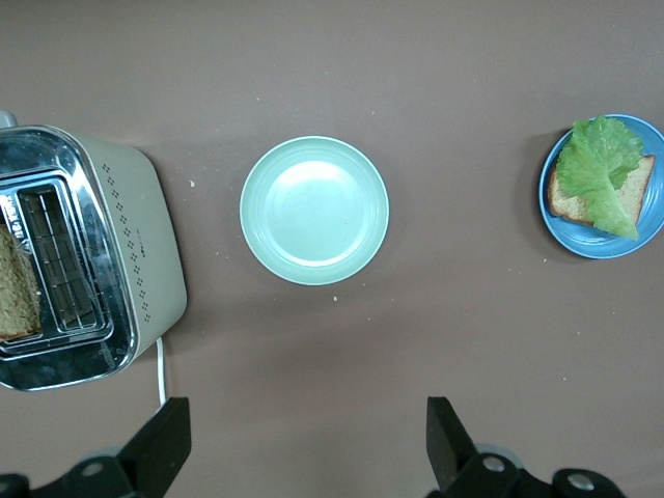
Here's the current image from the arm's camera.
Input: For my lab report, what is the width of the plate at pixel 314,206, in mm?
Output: 199 mm or so.
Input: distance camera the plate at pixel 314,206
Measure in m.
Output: 0.554 m.
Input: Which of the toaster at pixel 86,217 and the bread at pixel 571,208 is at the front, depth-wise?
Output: The nearer one is the toaster.
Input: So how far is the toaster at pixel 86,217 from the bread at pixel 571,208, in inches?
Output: Somewhere around 23.1 in.
